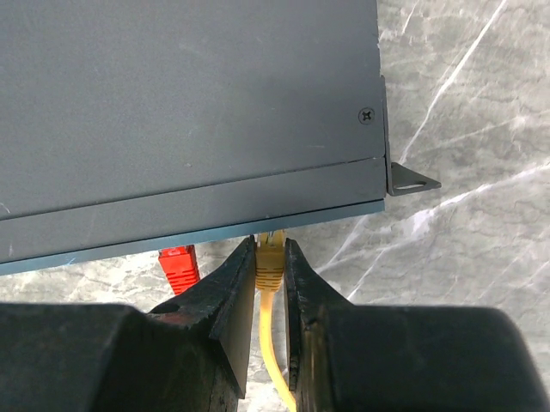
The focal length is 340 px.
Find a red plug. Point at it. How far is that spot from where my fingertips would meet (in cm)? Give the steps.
Where the fingertips would meet: pixel (269, 245), depth: about 14.9 cm
Red plug: pixel (178, 261), depth: about 13.5 cm
Ahead = object depth - fingertip depth = 13.5 - 14.9 = -1.4 cm
Right of the fingertips: about -3.6 cm
Down from the fingertips: about 0.5 cm
Total distance = sqrt(ahead^2 + right^2 + down^2) = sqrt((-1.4)^2 + (-3.6)^2 + 0.5^2) = 3.9 cm
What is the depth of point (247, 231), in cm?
12.1
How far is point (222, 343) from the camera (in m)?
0.067
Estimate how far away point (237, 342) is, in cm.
8.8
